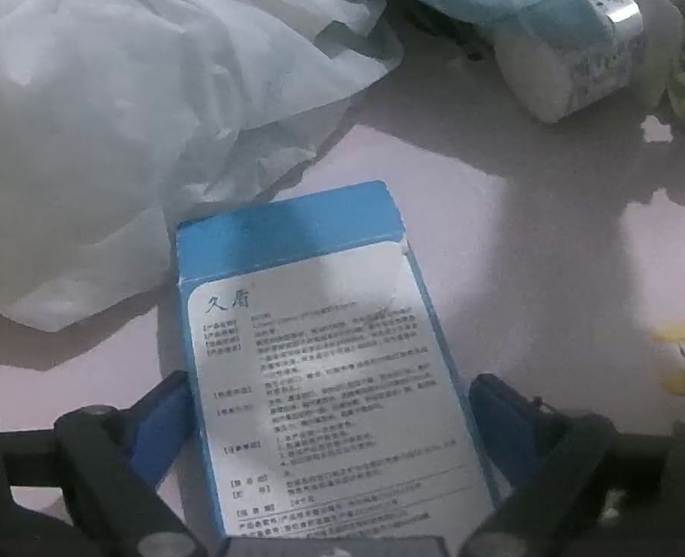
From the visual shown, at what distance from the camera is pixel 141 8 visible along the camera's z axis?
0.419 feet

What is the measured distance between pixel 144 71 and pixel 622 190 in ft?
0.611

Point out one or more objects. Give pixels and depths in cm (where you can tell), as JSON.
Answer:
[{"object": "silver band", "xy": [585, 56]}, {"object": "knotted translucent white plastic bag", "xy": [86, 56], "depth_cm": 11.7}]

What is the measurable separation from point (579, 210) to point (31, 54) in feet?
0.636

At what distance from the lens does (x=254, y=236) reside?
144 millimetres

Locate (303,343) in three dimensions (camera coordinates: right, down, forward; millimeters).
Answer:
(-9, 16, 132)

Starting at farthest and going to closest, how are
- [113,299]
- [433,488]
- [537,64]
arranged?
[537,64], [113,299], [433,488]

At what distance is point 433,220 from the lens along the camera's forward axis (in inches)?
7.72

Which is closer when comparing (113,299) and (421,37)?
(113,299)

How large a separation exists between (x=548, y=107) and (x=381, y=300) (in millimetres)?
127

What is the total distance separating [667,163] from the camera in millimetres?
217

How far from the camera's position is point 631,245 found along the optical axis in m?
0.198

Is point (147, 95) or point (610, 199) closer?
point (147, 95)

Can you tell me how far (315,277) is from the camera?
5.48 inches

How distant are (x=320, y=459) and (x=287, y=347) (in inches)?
1.13

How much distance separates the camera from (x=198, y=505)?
0.145m

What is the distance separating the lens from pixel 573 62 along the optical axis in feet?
0.607

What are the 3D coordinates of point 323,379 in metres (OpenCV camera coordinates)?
(-0.004, 0.024, 0.128)
